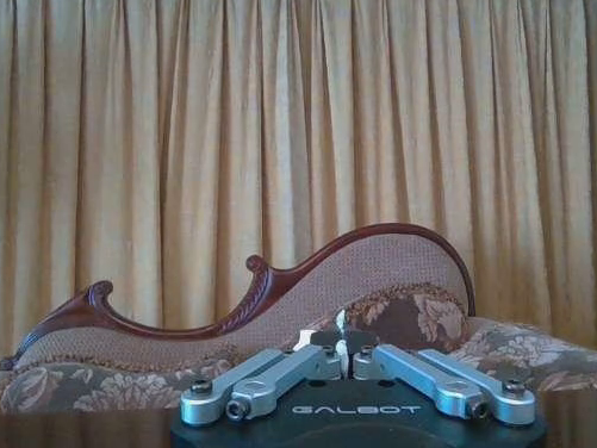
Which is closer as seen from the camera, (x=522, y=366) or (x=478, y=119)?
(x=522, y=366)

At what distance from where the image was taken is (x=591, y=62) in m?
2.374

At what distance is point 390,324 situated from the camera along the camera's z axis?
4.726 feet

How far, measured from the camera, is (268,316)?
5.570 feet

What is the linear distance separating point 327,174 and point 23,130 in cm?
146.3

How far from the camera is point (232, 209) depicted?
7.474ft

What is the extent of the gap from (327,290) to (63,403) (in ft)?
2.909

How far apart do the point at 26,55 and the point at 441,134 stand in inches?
80.80

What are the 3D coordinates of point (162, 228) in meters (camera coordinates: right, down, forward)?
(-0.644, 0.020, 2.246)

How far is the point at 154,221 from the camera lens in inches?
87.58

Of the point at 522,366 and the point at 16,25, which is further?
the point at 16,25

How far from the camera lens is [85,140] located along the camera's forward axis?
89.50 inches

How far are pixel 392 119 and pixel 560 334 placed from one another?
1369 millimetres

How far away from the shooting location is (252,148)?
2.271 metres

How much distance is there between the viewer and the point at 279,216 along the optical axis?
2.247 meters

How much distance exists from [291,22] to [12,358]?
1889 mm

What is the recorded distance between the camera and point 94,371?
57.09 inches

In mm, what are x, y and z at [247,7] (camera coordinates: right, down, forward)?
(-253, -1078, 2342)

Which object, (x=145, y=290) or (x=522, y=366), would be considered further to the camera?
(x=145, y=290)

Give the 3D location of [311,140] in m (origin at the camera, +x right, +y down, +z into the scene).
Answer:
(0.067, -0.417, 2.324)

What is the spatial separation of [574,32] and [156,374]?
2.591 metres
